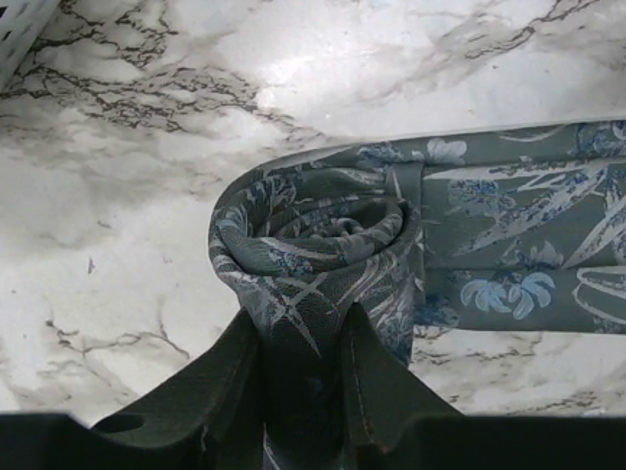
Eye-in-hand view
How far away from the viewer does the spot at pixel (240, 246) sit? It's 12.4 cm away.
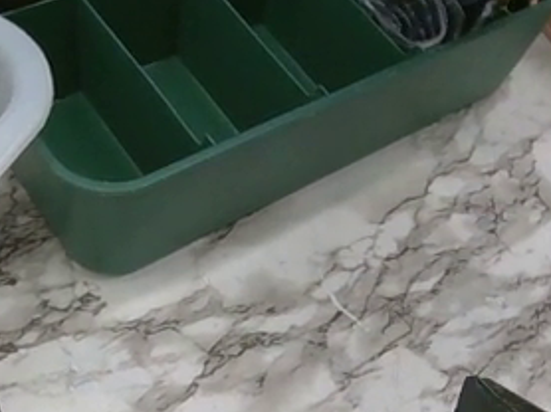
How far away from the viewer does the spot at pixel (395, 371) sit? It's 36.1 cm away.
